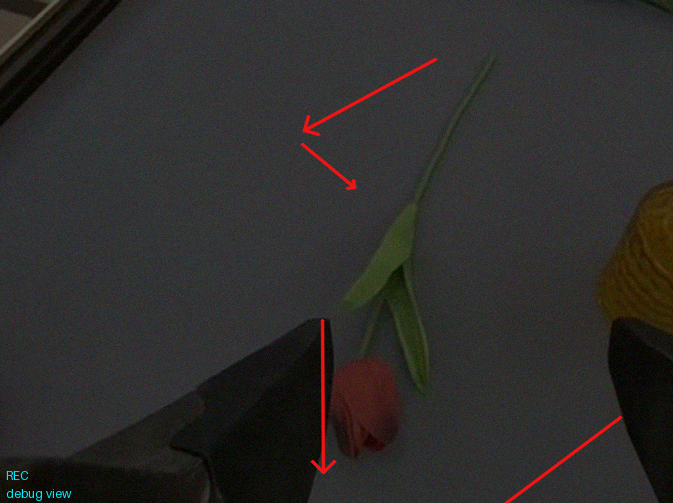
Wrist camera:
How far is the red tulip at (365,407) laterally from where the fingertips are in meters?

left: 0.037

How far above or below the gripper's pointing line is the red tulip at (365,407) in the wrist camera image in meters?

down: 0.107

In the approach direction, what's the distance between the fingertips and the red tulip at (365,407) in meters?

0.129

